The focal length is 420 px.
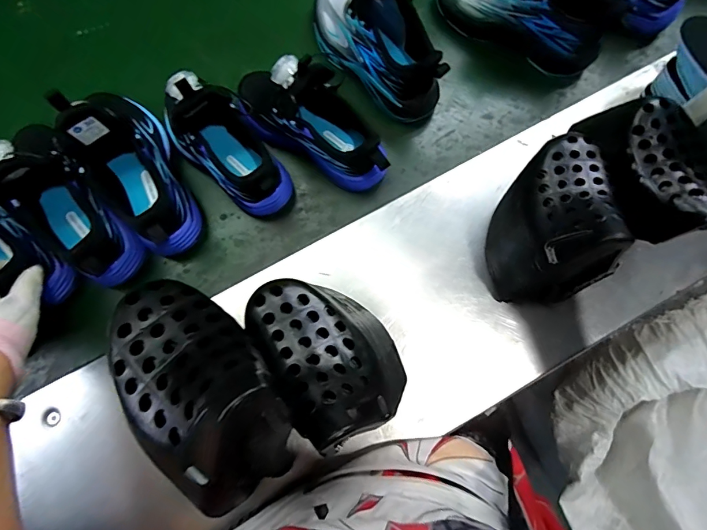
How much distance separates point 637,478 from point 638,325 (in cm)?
21.6

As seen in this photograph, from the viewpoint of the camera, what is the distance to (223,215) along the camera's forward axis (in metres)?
0.488

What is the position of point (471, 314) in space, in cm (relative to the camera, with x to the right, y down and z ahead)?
(12.7, 5.3, 45.0)

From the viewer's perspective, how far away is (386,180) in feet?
1.621

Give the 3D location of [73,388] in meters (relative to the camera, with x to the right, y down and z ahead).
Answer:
(-0.291, 0.128, 0.436)

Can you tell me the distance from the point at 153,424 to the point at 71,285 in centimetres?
31.0

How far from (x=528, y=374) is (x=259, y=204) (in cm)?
33.3

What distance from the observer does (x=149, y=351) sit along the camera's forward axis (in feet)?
0.796

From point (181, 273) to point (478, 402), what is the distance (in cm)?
35.1

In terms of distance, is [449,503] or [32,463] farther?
[32,463]

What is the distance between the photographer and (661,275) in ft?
1.445

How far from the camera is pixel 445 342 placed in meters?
0.450

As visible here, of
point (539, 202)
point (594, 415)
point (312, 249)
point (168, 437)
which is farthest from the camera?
point (594, 415)

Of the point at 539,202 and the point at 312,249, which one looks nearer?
the point at 539,202

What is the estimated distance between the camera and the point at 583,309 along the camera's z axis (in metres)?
0.436

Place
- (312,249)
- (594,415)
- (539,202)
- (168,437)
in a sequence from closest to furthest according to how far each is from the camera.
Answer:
(168,437), (539,202), (312,249), (594,415)

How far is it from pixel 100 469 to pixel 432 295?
14.82 inches

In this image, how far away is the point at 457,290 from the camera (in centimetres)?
45.4

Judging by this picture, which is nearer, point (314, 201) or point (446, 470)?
point (446, 470)

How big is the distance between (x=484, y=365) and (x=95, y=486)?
0.403 m

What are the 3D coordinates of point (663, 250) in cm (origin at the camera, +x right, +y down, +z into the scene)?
(31.9, -1.5, 43.1)

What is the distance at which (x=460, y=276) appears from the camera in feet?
1.493

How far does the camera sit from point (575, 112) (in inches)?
19.10
